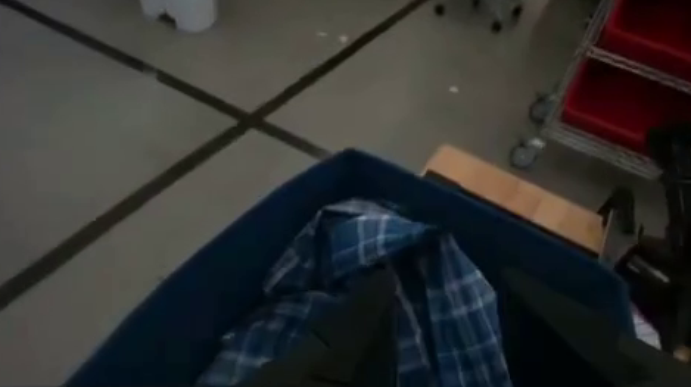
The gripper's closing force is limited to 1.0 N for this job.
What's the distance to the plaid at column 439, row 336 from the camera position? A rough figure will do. 13 inches
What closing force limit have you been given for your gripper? 1.0 N
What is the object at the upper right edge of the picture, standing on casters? A wire shelf cart
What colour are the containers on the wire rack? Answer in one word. Red
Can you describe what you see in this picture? A blue plaid cloth lies in a dark blue bin, with dark gripper fingers over it, a grey floor marked by dark lines behind, and a wheeled wire rack of red bins at the upper right.
